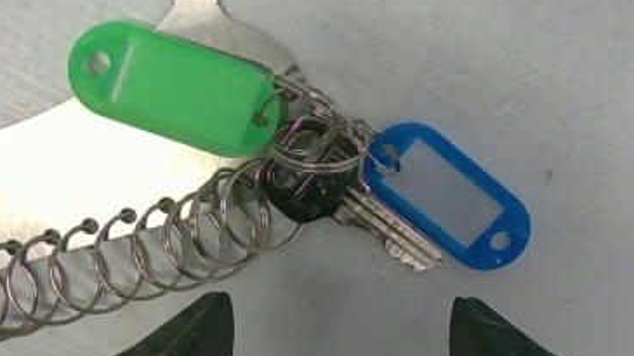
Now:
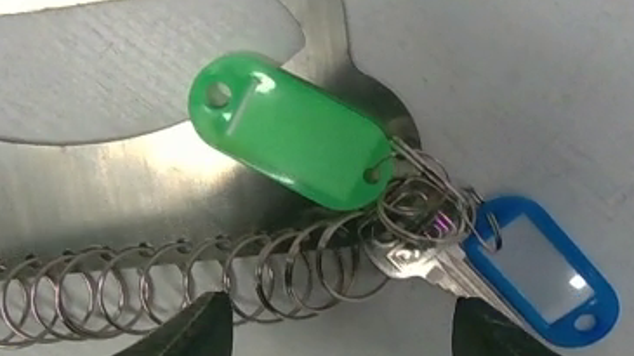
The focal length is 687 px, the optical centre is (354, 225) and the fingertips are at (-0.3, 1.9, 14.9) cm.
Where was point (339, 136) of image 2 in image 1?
[223, 86]
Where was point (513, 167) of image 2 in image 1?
[399, 94]
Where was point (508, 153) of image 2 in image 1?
[391, 81]
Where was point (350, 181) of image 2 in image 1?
[240, 128]
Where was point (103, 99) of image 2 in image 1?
out of view
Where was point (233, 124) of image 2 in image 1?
[116, 89]
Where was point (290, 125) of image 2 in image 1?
[174, 83]
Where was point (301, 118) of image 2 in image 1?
[183, 75]
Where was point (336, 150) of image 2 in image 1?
[222, 100]
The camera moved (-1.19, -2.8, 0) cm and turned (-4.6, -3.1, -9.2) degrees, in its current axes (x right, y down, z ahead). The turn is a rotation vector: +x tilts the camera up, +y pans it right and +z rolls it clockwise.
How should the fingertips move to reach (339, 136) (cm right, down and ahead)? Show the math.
In image 1: (223, 86)
Lens distortion: small
With the camera's turn undone = (223, 86) rotated by (4.6, 3.1, 9.2) degrees = (287, 12)
Disparity in y = 12 − 136 = -124 px
Pixels from centre = 12 − 225 = -213 px
Depth = (focal length × move down − pixels from centre × move ahead) ÷ disparity = (687 × (-2.8) − (-213) × 0) ÷ (-124) = (-1923.6 − 0) ÷ (-124) = -1923.6 ÷ (-124) = 15.5 cm
Right of the camera = (x − centre x) × depth ÷ focal length = (339 − 354) × 15.5 ÷ 687 = -0.3 cm
Down from the camera = (y − centre y) × depth ÷ focal length = (136 − 225) × 15.5 ÷ 687 = -2.0 cm
Offset = (right, down, depth) − fingertips = (-0.3, -2.0, 15.5) − (-0.3, 1.9, 14.9) = (0.0, -3.9, 0.6) cm
Between the fingers? no
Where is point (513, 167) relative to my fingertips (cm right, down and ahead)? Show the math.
In image 1: (399, 94)
Lens distortion: small
With the camera's turn undone = (399, 94) rotated by (4.6, 3.1, 9.2) degrees = (463, 47)
Disparity in y = 47 − 167 = -120 px
Pixels from centre = 47 − 225 = -178 px
Depth = (focal length × move down − pixels from centre × move ahead) ÷ disparity = (687 × (-2.8) − (-178) × 0) ÷ (-120) = (-1923.6 − 0) ÷ (-120) = -1923.6 ÷ (-120) = 16.0 cm
Right of the camera = (x − centre x) × depth ÷ focal length = (513 − 354) × 16.0 ÷ 687 = 3.7 cm
Down from the camera = (y − centre y) × depth ÷ focal length = (167 − 225) × 16.0 ÷ 687 = -1.4 cm
Offset = (right, down, depth) − fingertips = (3.7, -1.4, 16.0) − (-0.3, 1.9, 14.9) = (4.0, -3.3, 1.1) cm
Between the fingers? no
